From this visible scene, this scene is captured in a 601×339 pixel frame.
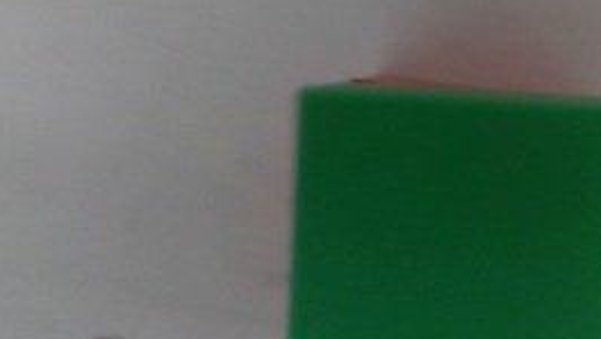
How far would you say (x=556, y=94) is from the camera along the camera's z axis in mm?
247

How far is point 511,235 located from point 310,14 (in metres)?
0.11

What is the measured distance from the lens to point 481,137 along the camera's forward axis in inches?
6.16

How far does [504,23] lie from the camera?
248 millimetres

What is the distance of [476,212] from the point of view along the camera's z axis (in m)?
0.16

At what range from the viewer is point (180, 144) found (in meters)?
0.27

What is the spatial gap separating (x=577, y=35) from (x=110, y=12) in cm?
11.6

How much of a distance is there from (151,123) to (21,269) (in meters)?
0.05

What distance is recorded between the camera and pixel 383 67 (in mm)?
255

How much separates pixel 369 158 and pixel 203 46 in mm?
110

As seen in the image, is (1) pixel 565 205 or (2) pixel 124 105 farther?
(2) pixel 124 105

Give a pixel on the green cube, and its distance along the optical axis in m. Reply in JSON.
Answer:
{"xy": [472, 260], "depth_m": 0.158}

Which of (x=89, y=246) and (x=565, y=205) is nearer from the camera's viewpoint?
(x=565, y=205)

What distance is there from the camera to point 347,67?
256 mm

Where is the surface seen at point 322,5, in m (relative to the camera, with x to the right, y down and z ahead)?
(0.005, -0.041, 0.255)

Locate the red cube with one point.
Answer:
[399,92]

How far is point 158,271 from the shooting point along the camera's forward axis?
0.27 metres

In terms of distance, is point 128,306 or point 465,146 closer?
point 465,146

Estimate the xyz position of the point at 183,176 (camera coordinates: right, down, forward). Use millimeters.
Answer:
(-30, 2, 267)
